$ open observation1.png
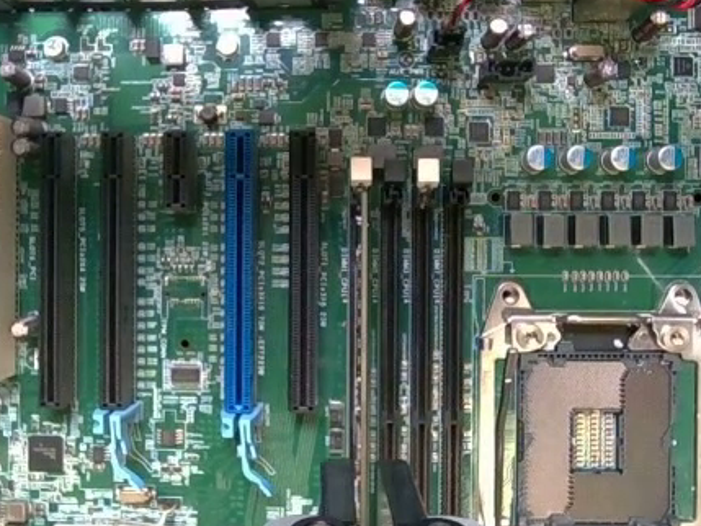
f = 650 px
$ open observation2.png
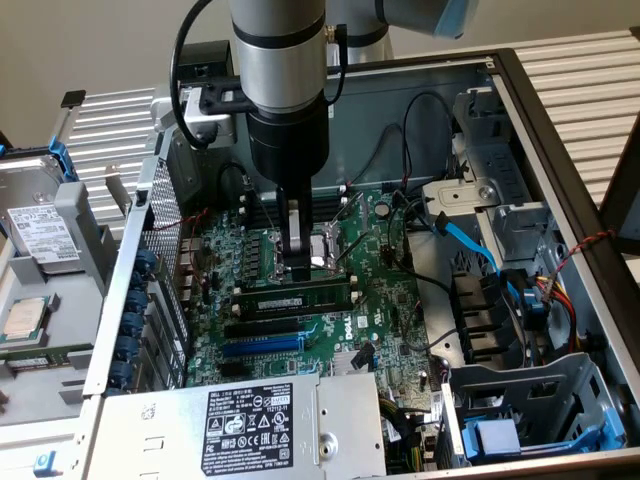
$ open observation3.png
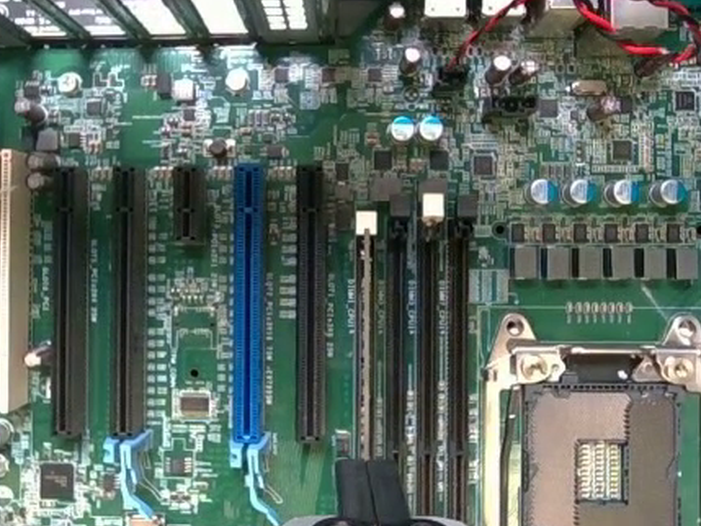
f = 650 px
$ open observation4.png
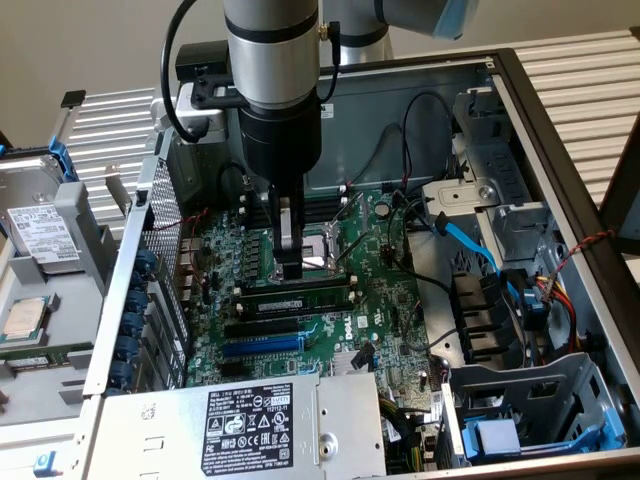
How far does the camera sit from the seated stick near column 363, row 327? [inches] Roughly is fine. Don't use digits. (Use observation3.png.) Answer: nine inches
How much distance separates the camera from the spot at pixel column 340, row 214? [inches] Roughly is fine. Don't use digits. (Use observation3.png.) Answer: nine inches
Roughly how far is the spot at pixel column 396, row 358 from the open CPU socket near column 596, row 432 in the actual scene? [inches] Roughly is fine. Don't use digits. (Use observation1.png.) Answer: three inches
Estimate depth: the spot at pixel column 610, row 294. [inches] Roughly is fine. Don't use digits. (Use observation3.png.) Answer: nine inches
